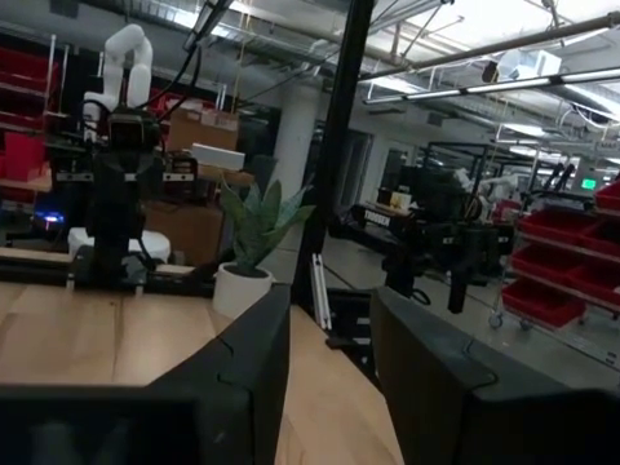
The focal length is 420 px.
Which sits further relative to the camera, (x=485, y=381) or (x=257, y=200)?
(x=257, y=200)

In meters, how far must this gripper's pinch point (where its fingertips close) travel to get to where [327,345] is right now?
0.595

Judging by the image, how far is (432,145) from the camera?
212.08 inches

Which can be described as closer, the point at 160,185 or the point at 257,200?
the point at 160,185

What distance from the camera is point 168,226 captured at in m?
2.362

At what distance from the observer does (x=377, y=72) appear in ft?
17.205

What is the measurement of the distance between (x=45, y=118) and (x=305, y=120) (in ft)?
9.256

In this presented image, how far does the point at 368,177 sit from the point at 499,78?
1877mm

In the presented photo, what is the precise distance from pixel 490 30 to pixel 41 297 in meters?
4.932

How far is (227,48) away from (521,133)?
3627 mm

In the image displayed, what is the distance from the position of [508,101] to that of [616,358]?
10.285 ft

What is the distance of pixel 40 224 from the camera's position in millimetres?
2678

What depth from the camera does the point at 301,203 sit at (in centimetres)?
76.1

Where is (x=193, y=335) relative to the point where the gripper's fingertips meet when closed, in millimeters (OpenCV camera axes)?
(-180, 131, 501)

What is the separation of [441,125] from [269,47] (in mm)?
2345

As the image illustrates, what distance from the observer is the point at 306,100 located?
505.9cm

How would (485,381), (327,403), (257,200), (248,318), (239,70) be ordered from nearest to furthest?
(485,381), (248,318), (327,403), (257,200), (239,70)

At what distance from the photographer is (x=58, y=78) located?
10.425ft

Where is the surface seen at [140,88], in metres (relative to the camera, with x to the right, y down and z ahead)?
(-0.793, -0.672, 1.928)

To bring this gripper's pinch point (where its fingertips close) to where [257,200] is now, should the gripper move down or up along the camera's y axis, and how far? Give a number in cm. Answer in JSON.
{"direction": "up", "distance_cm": 7.5}

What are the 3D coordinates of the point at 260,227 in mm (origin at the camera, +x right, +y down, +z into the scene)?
(-84, -7, 706)

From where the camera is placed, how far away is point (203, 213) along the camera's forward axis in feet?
7.853

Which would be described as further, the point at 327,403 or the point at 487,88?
the point at 487,88

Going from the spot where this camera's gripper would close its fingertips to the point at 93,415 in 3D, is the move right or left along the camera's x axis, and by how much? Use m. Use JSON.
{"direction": "left", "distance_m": 0.025}

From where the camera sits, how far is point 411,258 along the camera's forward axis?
926 millimetres

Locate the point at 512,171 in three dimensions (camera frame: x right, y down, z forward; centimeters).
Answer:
(216.9, -65.8, 453.9)

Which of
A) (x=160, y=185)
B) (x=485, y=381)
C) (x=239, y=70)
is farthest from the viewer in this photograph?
(x=239, y=70)
